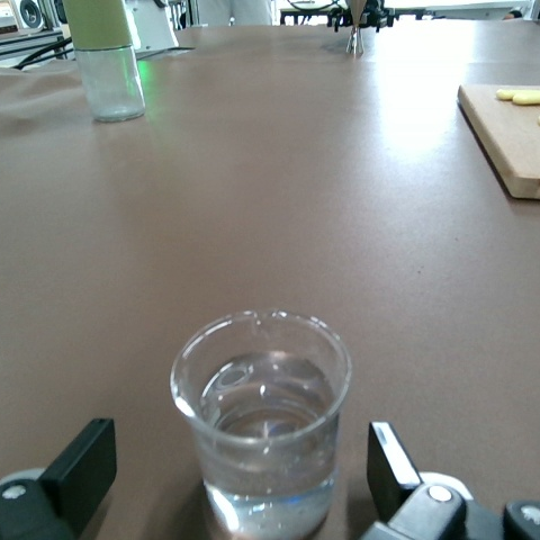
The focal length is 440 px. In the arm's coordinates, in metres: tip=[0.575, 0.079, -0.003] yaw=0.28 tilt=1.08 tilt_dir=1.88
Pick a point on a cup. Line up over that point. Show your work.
Cup: at (262, 377)
Going straight down, the gripper lands at: (245, 430)
Offset right in the image ≈ 0.008 m
Offset up in the image ≈ 0.013 m
Image right, in the arm's axes = (cos(yaw), sin(yaw)) = (cos(0.28), sin(0.28)) = (0.961, 0.276)
Image up, in the arm's axes = (-sin(yaw), cos(yaw)) = (-0.276, 0.961)
Move = offset right · image right + offset up · image up = 0.008 · (0.961, 0.276) + 0.013 · (-0.276, 0.961) = (0.004, 0.015) m
Goal = tip + move = (0.575, 0.079) + (0.004, 0.015) = (0.579, 0.094) m
Distance to move = √(0.004² + 0.015²) = 0.016 m
Lined up to begin with (within 0.02 m)? 0.016 < 0.02, so yes
